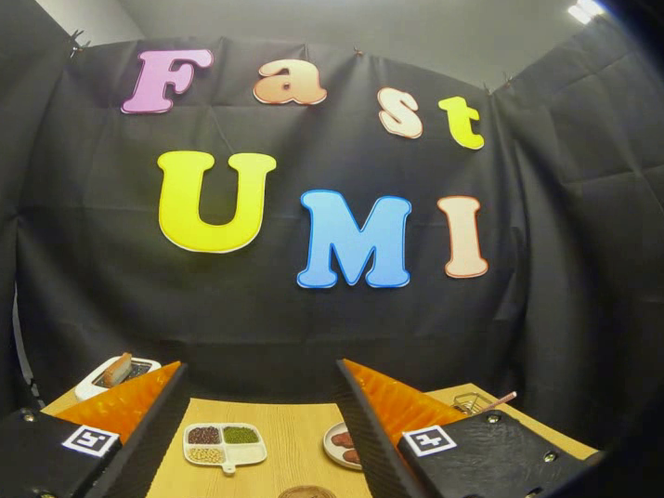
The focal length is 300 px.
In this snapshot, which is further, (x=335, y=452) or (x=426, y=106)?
(x=426, y=106)

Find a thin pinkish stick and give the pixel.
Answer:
(507, 399)

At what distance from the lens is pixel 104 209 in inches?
24.42

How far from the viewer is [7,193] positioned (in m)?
0.467

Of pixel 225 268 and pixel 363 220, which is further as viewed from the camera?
pixel 363 220

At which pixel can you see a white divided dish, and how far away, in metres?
(225, 445), 0.433 metres

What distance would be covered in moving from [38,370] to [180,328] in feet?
1.830

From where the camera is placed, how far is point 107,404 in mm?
78

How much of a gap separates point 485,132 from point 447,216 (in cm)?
52.6

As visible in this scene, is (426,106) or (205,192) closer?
(205,192)

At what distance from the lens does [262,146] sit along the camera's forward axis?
774 mm

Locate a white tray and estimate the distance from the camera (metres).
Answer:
[112,376], 0.365 metres

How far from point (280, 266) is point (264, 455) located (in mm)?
504

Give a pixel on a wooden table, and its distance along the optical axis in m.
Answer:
[293,459], 0.440 m

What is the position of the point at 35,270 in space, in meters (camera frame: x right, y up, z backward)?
(-0.794, -0.073, -0.534)

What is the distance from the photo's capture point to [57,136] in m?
0.577

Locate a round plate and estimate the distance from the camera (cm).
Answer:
[342, 445], 49.1 cm

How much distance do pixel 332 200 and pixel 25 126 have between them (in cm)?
99.8

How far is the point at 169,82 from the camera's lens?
2.341ft

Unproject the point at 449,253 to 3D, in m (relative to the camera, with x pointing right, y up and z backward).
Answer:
(0.372, -0.015, -0.905)

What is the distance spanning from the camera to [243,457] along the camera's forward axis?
41.4 cm

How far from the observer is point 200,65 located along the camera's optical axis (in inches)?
29.48
